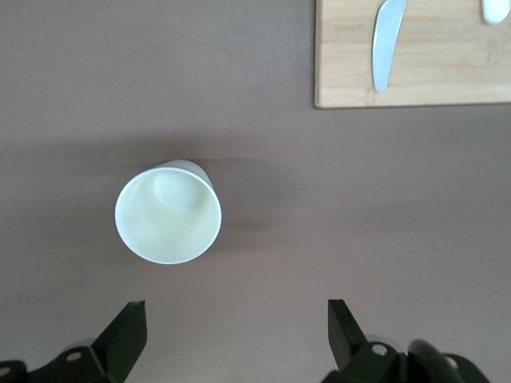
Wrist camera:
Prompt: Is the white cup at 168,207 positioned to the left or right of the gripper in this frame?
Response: left

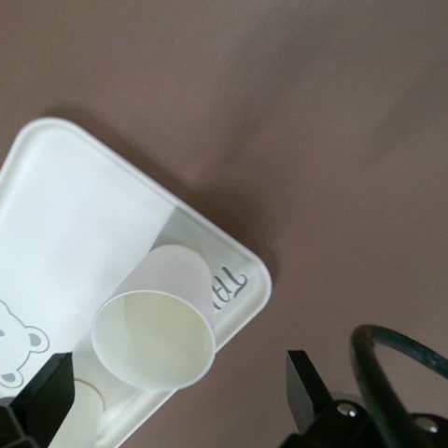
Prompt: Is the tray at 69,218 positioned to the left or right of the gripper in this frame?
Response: left

